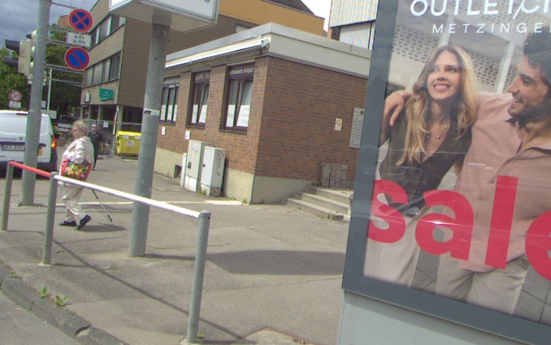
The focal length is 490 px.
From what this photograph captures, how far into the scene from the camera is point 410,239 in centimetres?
274

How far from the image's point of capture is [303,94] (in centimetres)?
1231

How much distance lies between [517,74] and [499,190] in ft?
1.94

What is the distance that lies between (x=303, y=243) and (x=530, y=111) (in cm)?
555

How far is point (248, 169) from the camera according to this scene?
1233cm

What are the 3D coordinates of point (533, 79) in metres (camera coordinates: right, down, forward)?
(1.32, -0.46, 2.39)

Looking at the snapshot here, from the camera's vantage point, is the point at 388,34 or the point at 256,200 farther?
the point at 256,200

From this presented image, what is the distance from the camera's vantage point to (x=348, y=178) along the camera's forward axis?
43.5 feet

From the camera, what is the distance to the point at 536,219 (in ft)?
7.76

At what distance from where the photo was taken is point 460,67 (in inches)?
103

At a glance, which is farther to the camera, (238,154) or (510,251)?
(238,154)

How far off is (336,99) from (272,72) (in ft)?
6.56

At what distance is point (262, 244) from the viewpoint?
731cm

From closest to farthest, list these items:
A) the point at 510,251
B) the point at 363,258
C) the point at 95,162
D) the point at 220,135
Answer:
1. the point at 510,251
2. the point at 363,258
3. the point at 95,162
4. the point at 220,135

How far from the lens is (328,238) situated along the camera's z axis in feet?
26.9

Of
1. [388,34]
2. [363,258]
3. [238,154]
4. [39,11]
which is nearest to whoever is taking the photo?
[388,34]

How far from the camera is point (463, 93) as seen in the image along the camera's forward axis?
2577 millimetres

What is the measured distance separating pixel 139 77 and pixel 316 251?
24621 millimetres

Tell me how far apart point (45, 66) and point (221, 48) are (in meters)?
6.27

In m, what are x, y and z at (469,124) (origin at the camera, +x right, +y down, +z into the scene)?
(1.05, -0.25, 2.57)

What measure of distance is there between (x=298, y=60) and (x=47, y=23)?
5.59 metres

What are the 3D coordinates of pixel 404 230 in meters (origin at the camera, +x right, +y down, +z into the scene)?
(0.74, 0.32, 2.75)

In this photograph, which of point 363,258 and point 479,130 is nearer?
point 479,130
